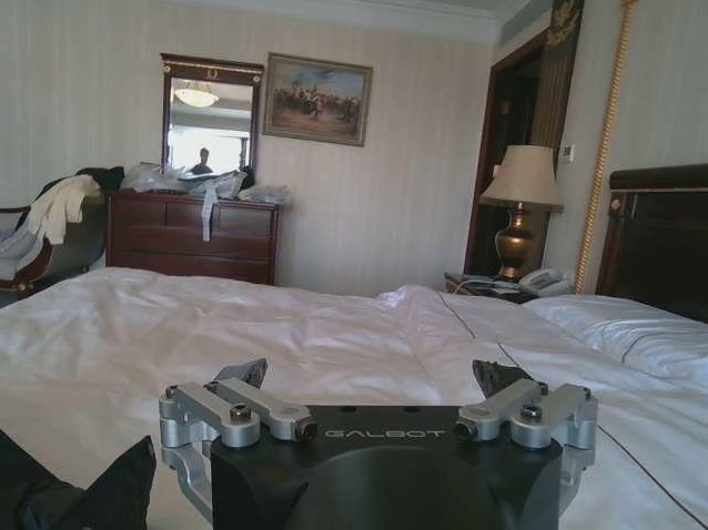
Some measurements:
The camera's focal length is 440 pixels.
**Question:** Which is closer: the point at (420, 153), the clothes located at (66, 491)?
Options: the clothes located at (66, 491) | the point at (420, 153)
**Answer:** the clothes located at (66, 491)

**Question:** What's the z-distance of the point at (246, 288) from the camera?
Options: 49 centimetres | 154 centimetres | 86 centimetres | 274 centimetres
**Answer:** 154 centimetres

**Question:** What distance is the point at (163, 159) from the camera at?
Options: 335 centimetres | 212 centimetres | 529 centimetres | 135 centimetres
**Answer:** 335 centimetres

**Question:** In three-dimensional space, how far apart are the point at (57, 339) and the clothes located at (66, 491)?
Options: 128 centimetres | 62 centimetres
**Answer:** 62 centimetres

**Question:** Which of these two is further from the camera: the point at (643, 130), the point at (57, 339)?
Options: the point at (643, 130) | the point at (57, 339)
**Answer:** the point at (643, 130)

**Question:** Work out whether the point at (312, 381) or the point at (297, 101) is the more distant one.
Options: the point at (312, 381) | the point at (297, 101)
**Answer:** the point at (297, 101)

